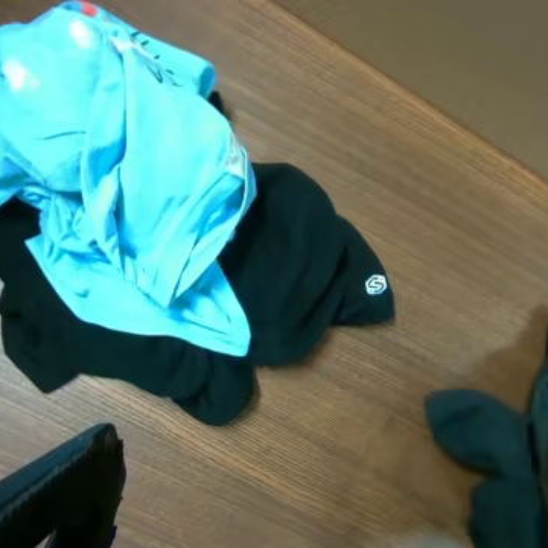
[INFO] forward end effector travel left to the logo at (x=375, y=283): 31.0 cm
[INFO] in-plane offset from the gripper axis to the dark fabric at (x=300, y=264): left 2.9 cm, down 9.5 cm
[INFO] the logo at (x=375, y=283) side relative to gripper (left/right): right
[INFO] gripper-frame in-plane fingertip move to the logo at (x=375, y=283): right 3.3 cm, down 12.3 cm
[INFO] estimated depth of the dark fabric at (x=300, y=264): 39.8 cm
